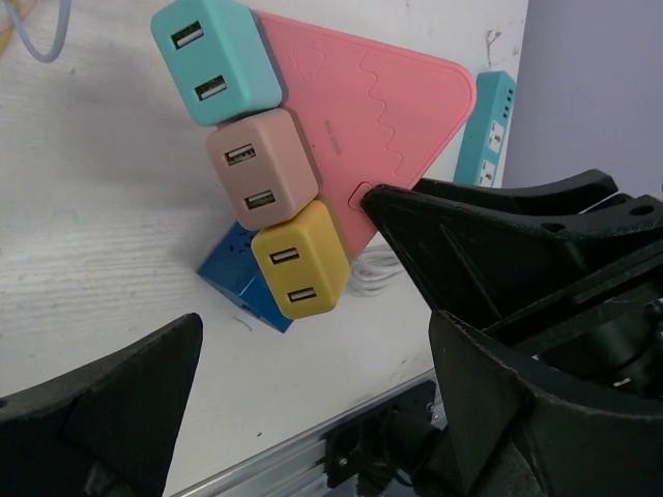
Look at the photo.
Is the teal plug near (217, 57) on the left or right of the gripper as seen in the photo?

left

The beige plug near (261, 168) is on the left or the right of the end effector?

left

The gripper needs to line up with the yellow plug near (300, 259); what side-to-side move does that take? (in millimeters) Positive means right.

-6

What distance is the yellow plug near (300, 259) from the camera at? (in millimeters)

159

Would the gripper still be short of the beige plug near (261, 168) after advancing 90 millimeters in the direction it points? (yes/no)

No.

